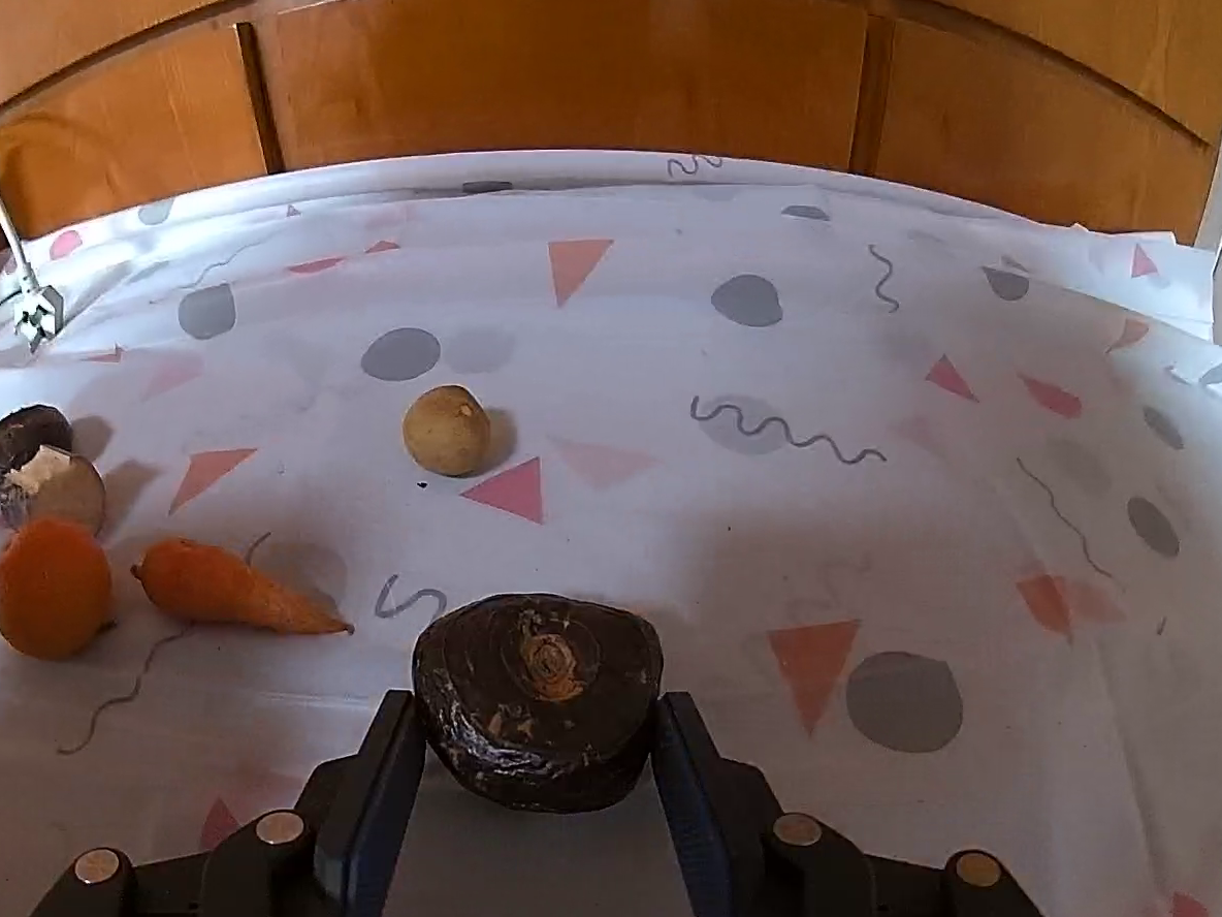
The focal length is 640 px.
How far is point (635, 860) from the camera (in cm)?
11.0
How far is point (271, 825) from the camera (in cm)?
7.6
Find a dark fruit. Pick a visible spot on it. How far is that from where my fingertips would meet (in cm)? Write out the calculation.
Where the fingertips would meet: pixel (541, 712), depth ≈ 12.9 cm
Dark fruit: pixel (536, 690), depth ≈ 10.9 cm
Forward = object depth - fingertip depth = 10.9 - 12.9 = -2.0 cm
Right of the fingertips ≈ -0.1 cm
Down from the fingertips ≈ -1.0 cm
Total distance = √(forward² + right² + down²) = √((-2.0)² + (-0.1)² + (-1.0)²) = 2.2 cm
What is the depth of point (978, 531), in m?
0.162
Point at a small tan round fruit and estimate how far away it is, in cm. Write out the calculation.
Location: (444, 429)
Opposite edges: (446, 385), (446, 475)
Size in the image = 475 - 385 = 90 px
Physical size ≈ 2.6 cm
Distance = focal length × physical size / size in the image = 640 × 2.6 / 90 = 18.5 cm
